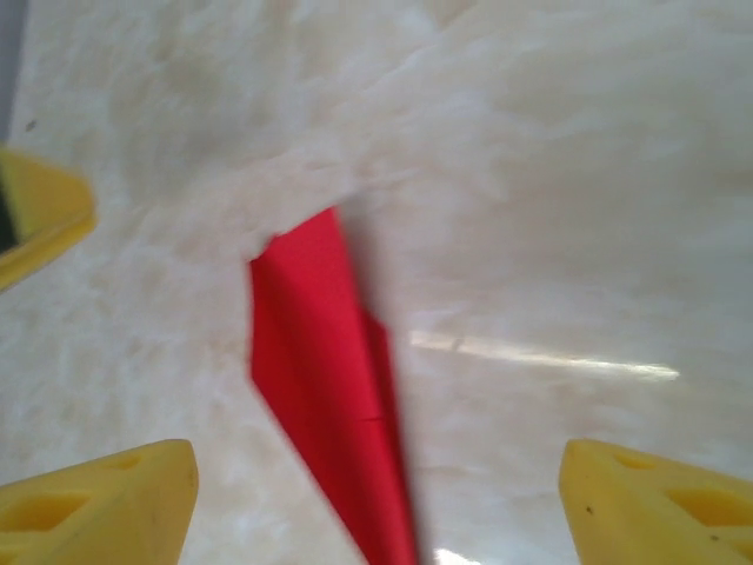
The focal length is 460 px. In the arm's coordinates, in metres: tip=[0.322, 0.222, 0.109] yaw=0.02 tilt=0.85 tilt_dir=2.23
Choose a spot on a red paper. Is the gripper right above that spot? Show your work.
Red paper: at (320, 350)
Where the gripper would land: (524, 424)
Gap right in the picture ≈ -0.090 m
Gap up in the picture ≈ 0.031 m
Picture right, in the arm's axes = (cos(yaw), sin(yaw)) = (cos(0.02), sin(0.02)) = (1.000, 0.020)
Picture up, in the arm's axes = (-sin(yaw), cos(yaw)) = (-0.020, 1.000)
Move = gap right × picture right + gap up × picture up = -0.090 × (1.000, 0.020) + 0.031 × (-0.020, 1.000) = (-0.091, 0.029) m
New position = tip + move = (0.322, 0.222) + (-0.091, 0.029) = (0.231, 0.251) m
Length of the move = √((-0.091)² + 0.029²) = 0.096 m
Lined up (within 0.02 m)? 0.096 ≥ 0.02, so no
